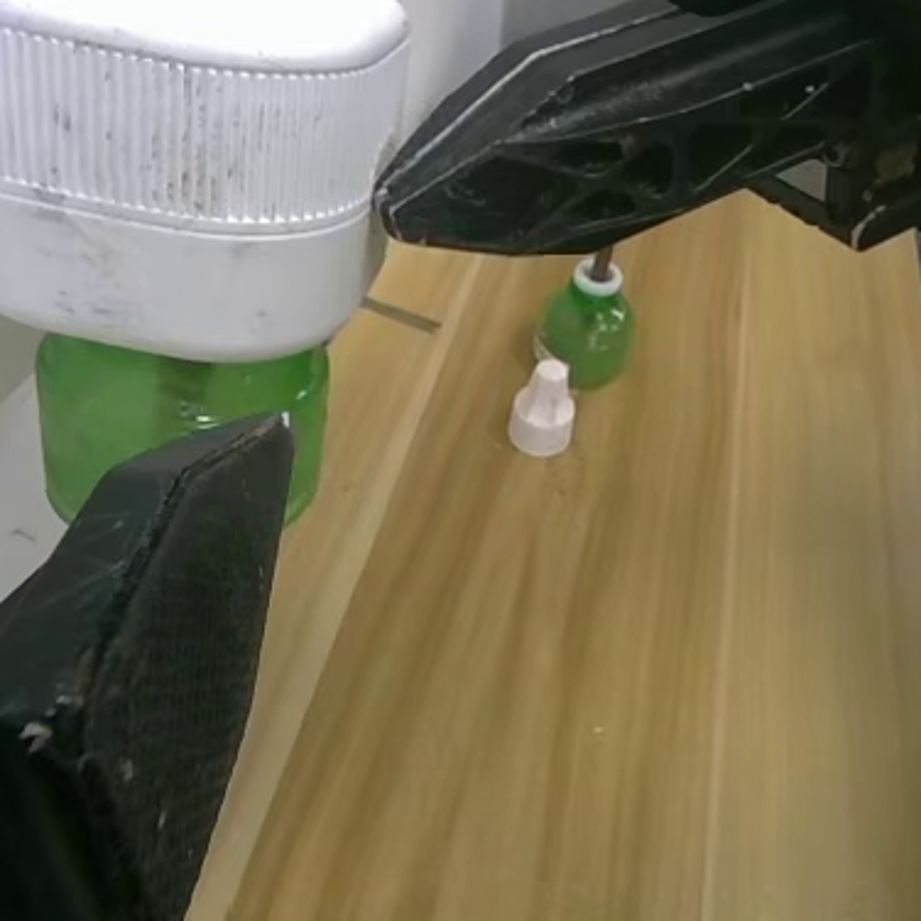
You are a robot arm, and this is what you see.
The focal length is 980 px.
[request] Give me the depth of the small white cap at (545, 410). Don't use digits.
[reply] forty-one centimetres
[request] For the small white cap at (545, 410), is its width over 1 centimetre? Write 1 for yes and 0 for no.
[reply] 1
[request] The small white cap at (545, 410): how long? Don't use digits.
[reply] four centimetres
